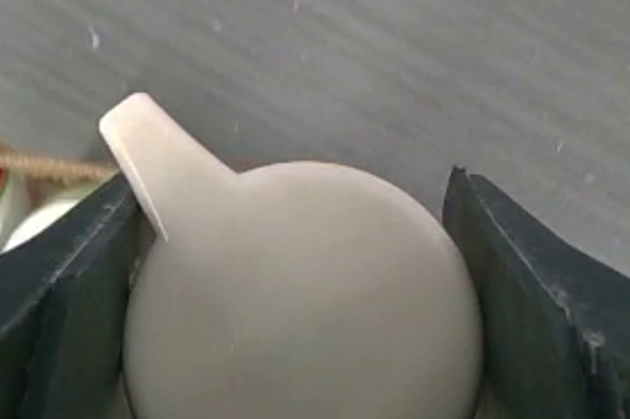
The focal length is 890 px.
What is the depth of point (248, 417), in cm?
11.2
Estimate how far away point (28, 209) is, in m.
0.305
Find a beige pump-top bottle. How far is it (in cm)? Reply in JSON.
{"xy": [300, 343], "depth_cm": 11.5}
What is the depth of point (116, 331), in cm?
11.9
